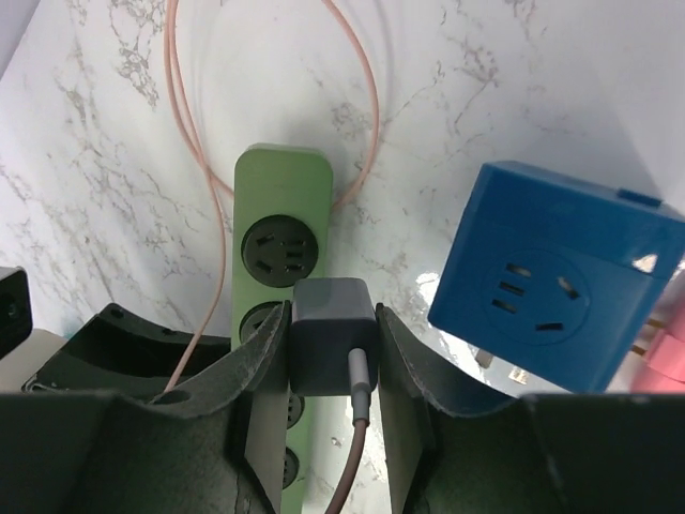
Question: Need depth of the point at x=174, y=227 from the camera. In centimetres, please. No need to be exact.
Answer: 30 centimetres.

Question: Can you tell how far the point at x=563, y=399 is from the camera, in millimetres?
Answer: 36 millimetres.

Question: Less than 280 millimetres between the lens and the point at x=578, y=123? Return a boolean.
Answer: True

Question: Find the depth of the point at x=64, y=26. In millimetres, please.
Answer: 317 millimetres.

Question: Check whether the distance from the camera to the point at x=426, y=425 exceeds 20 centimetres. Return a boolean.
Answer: False

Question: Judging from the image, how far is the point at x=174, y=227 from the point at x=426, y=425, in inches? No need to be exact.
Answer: 11 inches.

